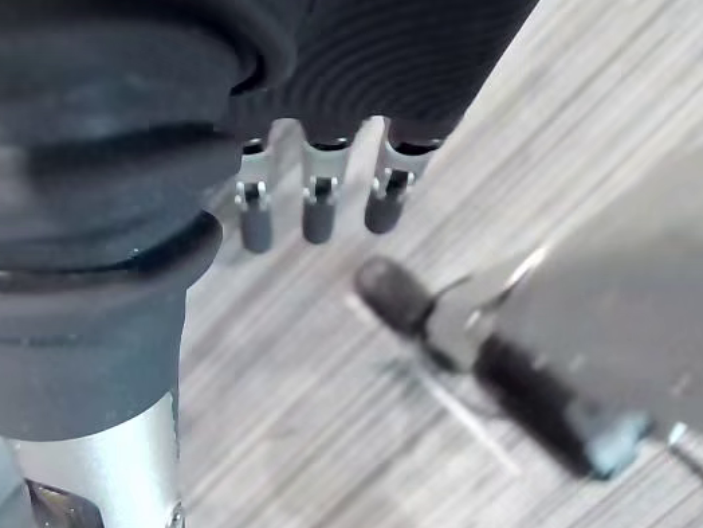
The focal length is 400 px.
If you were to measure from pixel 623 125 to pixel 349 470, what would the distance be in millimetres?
567

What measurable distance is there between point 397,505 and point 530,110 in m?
0.551

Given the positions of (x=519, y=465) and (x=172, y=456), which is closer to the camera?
(x=172, y=456)

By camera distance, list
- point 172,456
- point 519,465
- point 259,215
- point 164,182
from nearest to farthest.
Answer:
1. point 164,182
2. point 172,456
3. point 259,215
4. point 519,465

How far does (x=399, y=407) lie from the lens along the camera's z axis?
21.70 inches

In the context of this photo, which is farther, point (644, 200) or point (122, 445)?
point (644, 200)

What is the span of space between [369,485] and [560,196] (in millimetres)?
454

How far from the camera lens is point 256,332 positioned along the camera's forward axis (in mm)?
565

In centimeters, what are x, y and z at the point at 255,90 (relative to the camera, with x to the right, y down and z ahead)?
(-1.3, -2.3, 5.4)

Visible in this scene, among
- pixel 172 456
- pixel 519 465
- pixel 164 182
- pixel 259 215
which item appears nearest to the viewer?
pixel 164 182

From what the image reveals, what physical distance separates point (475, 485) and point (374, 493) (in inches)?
5.24

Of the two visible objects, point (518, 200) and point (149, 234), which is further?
point (518, 200)

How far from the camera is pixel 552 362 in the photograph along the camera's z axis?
20.6cm

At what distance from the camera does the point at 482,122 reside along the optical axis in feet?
1.885

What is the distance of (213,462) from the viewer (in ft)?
1.839

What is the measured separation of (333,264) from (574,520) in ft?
1.509

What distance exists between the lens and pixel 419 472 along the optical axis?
1.793 ft

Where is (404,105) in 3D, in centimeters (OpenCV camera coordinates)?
(1.1, -3.5, 9.3)

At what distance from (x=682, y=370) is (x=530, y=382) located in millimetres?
79

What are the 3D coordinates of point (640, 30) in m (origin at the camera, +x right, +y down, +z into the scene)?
(0.358, -0.291, 0.560)

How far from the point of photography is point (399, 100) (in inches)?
3.57

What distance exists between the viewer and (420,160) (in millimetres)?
144

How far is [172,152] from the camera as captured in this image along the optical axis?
4.7cm
